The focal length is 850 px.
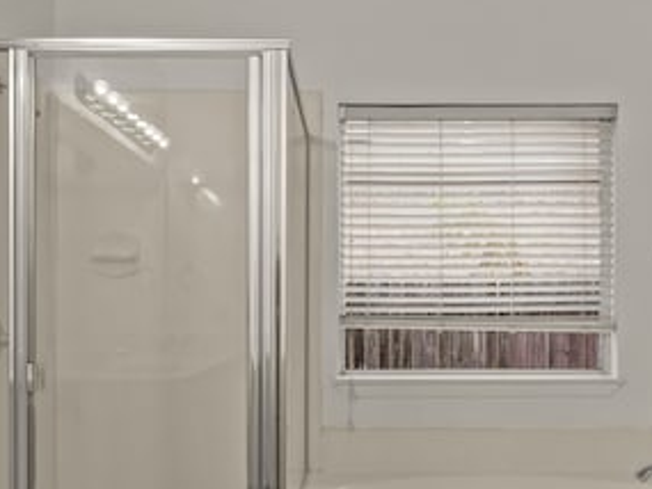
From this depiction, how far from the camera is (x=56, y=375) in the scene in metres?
2.11

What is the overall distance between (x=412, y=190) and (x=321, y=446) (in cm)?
100

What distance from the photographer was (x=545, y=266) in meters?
3.14

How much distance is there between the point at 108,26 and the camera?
3.17 meters

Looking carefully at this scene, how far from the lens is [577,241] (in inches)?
124

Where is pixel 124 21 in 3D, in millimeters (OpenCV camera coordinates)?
(-725, -799, 3173)

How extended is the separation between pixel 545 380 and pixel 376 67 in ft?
4.26

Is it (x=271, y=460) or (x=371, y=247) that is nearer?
(x=271, y=460)

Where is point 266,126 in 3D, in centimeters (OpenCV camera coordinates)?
(-15, -29, 213)

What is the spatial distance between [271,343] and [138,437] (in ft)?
1.33

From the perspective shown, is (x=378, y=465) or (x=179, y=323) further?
(x=378, y=465)

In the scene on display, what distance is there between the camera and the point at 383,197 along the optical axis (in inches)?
125

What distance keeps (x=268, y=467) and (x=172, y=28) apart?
1.76 meters

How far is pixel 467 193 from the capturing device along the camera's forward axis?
317 centimetres

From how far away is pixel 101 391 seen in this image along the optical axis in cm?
211

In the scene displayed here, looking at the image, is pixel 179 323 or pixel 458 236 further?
pixel 458 236

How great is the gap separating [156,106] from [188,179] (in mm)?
191

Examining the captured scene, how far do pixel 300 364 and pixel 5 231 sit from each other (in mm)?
1179

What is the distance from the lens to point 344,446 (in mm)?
3041

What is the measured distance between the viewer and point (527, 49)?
313 centimetres

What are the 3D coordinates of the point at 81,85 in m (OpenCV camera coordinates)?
(-0.60, -0.39, 2.15)
